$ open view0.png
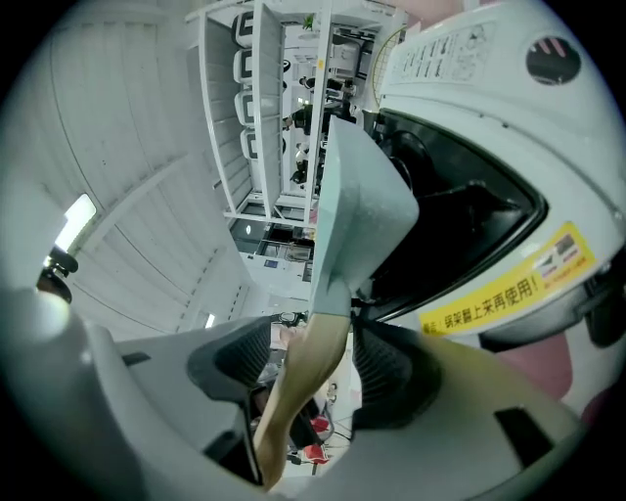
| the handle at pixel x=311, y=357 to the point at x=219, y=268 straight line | 11.4ft |
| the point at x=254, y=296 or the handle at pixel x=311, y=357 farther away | the point at x=254, y=296 |
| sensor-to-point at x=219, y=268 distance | 9.5ft |
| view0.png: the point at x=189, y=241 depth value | 6.5ft |
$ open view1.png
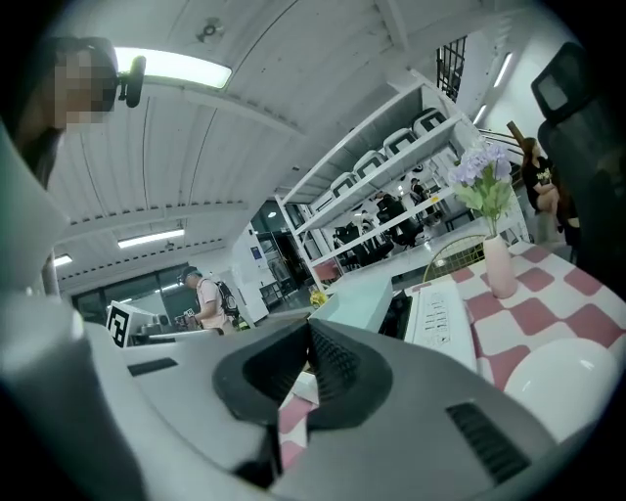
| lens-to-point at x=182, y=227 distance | 8.1ft |
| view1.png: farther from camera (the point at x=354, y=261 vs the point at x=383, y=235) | the point at x=354, y=261 |
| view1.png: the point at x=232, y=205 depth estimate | 9.1ft |
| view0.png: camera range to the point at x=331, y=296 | 0.3ft |
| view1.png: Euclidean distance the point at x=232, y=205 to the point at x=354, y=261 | 9.0ft |
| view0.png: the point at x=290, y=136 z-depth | 13.3ft |
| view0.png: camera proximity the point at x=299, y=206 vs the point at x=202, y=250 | the point at x=202, y=250 |
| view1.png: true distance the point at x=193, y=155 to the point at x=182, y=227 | 5.8ft |
